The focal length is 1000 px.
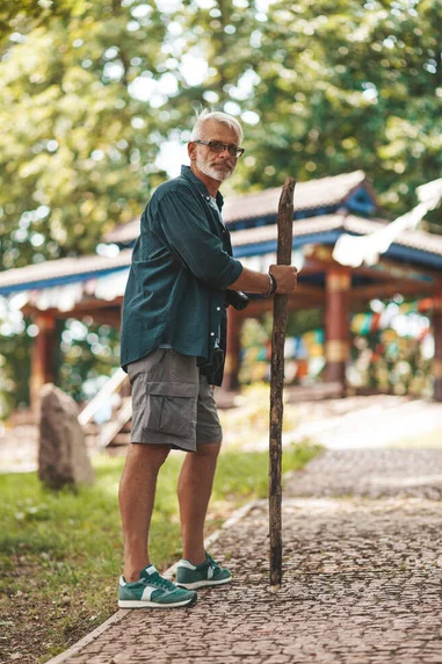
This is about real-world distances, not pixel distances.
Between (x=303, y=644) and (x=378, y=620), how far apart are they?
1.41 ft

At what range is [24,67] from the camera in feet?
72.4

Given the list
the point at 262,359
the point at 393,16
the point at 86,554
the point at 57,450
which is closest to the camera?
the point at 86,554

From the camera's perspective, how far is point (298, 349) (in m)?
21.0

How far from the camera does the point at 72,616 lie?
5083mm

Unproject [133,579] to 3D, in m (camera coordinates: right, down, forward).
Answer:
(-0.40, 1.13, 4.55)

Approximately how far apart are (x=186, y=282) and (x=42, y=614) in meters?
2.00

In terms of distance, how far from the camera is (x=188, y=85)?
24.0m

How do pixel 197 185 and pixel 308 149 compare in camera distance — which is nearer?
pixel 197 185

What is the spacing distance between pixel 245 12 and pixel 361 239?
10061mm

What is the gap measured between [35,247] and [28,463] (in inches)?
542

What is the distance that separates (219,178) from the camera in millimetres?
4831

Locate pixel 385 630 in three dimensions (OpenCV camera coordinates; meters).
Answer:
(0.64, 1.16, 3.87)

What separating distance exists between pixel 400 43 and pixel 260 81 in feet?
14.8

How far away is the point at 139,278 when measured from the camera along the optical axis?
4.68m

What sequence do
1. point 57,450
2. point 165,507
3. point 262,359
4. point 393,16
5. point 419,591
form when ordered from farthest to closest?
point 262,359 → point 393,16 → point 57,450 → point 165,507 → point 419,591

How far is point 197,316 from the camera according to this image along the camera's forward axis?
4605 mm

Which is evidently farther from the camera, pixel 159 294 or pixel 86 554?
pixel 86 554

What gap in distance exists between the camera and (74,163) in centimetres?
2286

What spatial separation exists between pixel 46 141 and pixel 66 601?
1923 centimetres

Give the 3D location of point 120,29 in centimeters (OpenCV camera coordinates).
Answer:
(-225, -672, 2227)

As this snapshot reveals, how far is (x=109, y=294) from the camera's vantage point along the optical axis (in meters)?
19.0
